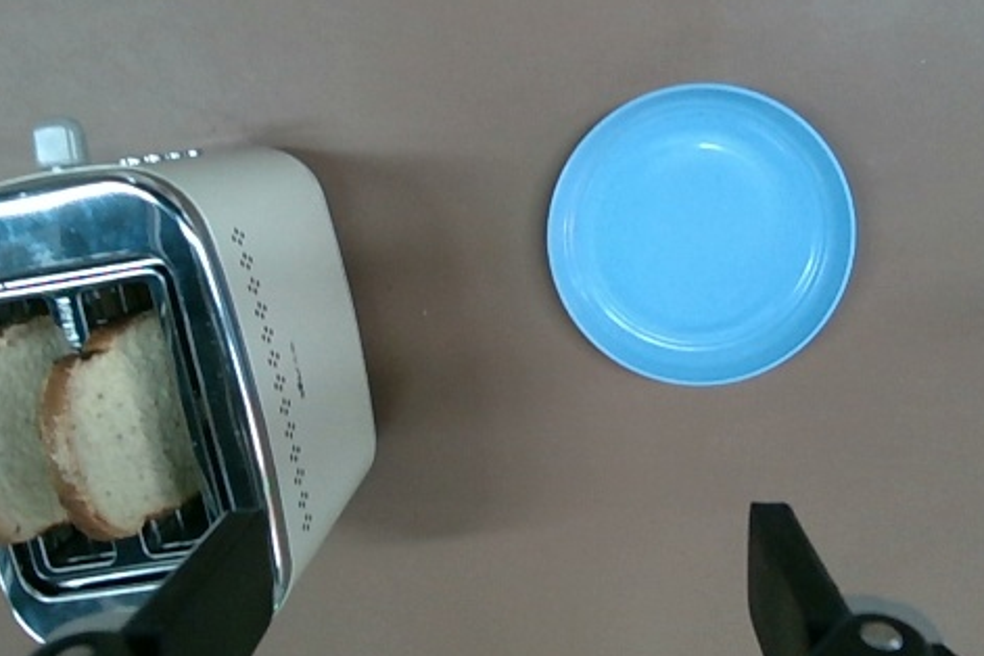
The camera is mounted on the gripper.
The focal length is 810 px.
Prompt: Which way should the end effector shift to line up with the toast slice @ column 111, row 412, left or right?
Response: left

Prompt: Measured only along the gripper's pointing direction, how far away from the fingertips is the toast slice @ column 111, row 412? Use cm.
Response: 20.4 cm

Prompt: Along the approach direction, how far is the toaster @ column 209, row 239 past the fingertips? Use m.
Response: 0.224 m

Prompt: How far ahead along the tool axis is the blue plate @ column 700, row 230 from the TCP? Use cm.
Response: 37.8 cm

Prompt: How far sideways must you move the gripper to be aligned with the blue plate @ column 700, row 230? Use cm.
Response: 9.9 cm to the right

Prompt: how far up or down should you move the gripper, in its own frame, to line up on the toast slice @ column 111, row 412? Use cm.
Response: 4.6 cm down

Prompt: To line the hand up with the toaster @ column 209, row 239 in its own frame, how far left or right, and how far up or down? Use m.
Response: 0.160 m to the left, then 0.032 m up

